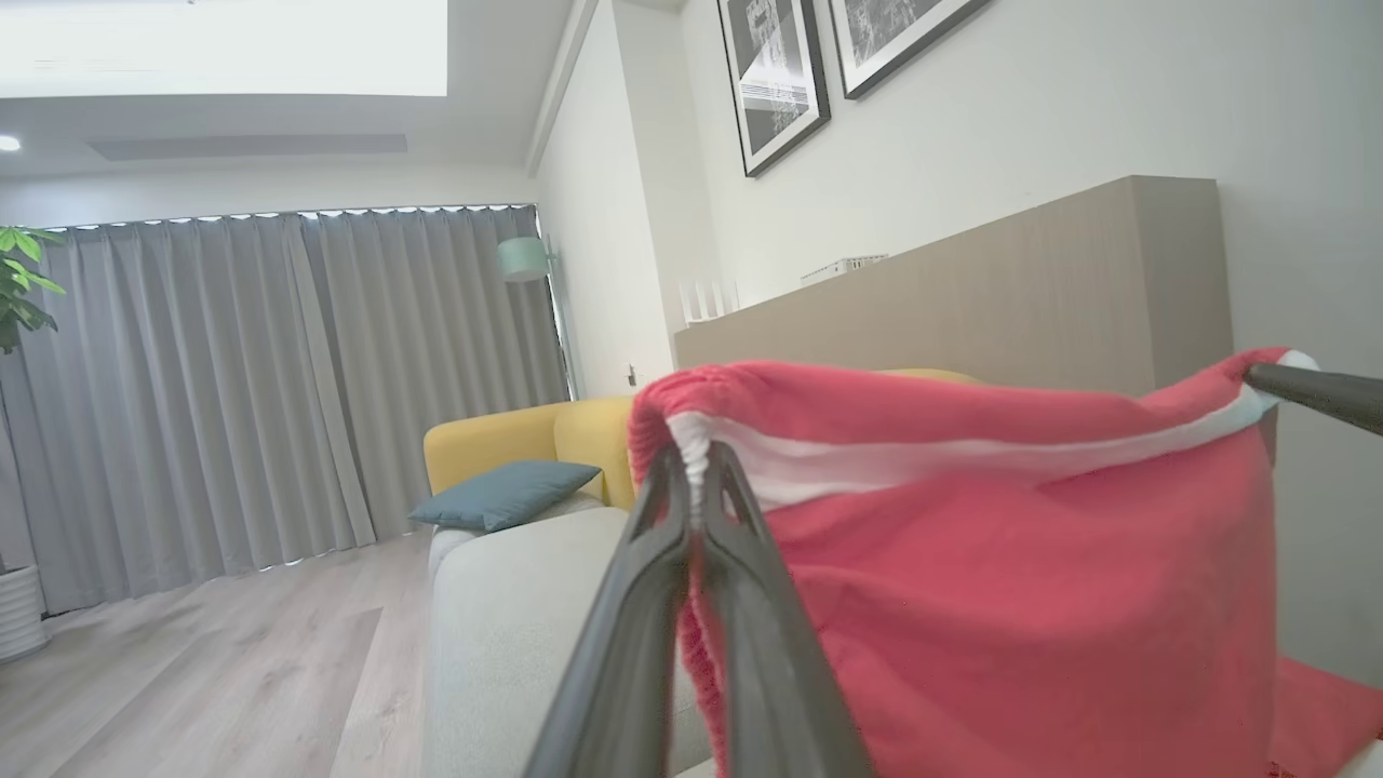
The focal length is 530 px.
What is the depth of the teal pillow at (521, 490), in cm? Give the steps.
Actual span ≈ 52.1 cm
Endpoints: (436, 524), (587, 465)
Span in the image = √((587 − 436)² + (524 − 465)²) = 162 px
Distance = focal length × actual span ÷ span in the image = 530 × 52.1 ÷ 162 = 170.5 cm
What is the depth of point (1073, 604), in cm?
12.1
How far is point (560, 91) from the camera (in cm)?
269.7
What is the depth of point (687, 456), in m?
0.095
